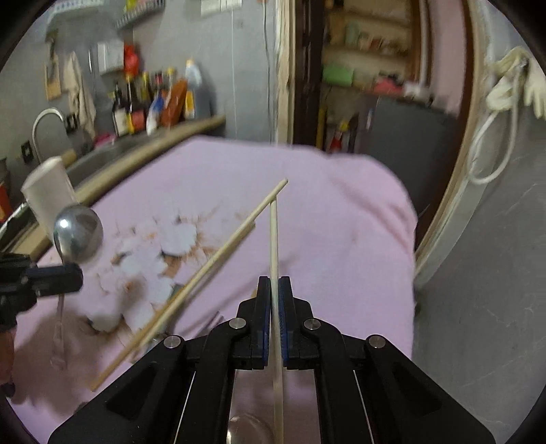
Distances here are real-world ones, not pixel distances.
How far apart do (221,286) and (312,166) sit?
9.73 inches

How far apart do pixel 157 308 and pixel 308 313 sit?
144 millimetres

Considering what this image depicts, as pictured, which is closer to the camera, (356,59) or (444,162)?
(444,162)

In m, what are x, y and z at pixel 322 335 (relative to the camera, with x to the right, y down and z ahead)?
(0.021, 0.043, 0.074)

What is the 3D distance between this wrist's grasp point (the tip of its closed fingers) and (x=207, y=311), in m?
0.07

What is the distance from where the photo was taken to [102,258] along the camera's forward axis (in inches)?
7.89

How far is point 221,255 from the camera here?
0.21 metres

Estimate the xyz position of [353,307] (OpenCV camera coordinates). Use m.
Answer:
(0.069, 0.066, 0.158)

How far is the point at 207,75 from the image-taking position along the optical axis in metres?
0.62

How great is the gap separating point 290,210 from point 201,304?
15.3cm

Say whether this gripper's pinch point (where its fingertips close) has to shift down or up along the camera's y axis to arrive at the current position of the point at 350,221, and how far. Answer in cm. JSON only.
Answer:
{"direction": "up", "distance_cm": 4.5}

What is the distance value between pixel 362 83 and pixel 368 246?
73.38 inches

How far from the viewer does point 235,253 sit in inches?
8.37

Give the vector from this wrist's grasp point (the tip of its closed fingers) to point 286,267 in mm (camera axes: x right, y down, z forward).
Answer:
(14, 1, 67)

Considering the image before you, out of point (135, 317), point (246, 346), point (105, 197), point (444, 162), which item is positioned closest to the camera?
point (246, 346)

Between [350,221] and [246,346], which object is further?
[350,221]

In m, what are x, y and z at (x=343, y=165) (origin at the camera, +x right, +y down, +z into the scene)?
(0.123, -0.106, 0.331)

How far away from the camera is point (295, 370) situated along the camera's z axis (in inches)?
4.80

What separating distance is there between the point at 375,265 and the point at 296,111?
0.73m

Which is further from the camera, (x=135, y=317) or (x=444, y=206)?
(x=444, y=206)

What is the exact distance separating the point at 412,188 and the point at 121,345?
1280 millimetres

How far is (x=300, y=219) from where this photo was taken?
247 mm

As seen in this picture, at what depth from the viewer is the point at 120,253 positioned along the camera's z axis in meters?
0.21

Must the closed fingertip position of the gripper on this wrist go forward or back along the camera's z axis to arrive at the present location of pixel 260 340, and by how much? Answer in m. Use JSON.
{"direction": "back", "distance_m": 0.054}

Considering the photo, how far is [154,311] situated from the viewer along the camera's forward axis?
160 millimetres

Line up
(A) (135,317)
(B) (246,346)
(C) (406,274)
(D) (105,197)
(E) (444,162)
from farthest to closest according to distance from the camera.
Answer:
(E) (444,162) > (D) (105,197) > (C) (406,274) > (A) (135,317) > (B) (246,346)

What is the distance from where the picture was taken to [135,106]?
1.942 ft
